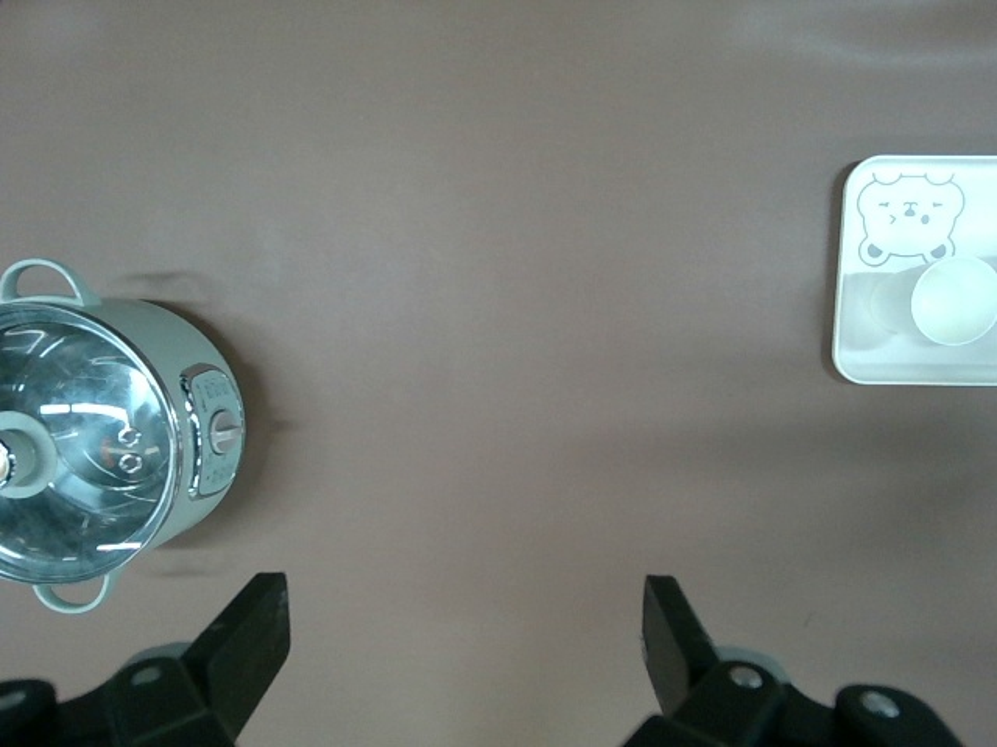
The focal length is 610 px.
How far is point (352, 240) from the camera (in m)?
0.608
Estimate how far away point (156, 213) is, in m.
0.610
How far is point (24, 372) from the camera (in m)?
0.537
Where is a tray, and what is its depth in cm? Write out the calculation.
Pixel: (871, 349)
Edges: (914, 156), (914, 385)
Apparent size = 385 - 156 = 229 px
Physical size ~ 22.3 cm
Distance = focal length * physical size / apparent size = 610 * 22.3 / 229 = 59.4 cm
